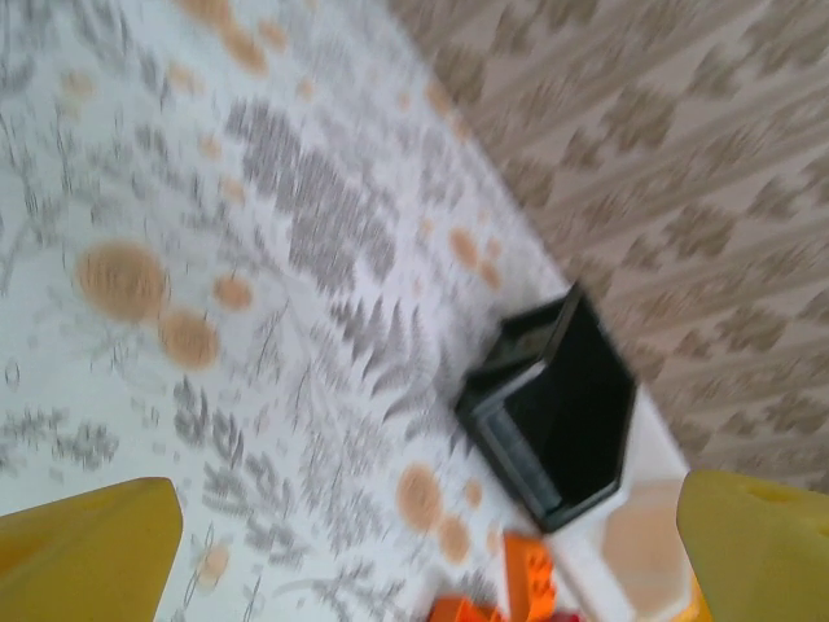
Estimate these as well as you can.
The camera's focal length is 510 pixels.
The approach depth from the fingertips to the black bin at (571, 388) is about 348 millimeters.
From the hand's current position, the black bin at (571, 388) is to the right.
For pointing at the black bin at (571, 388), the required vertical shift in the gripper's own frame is down.
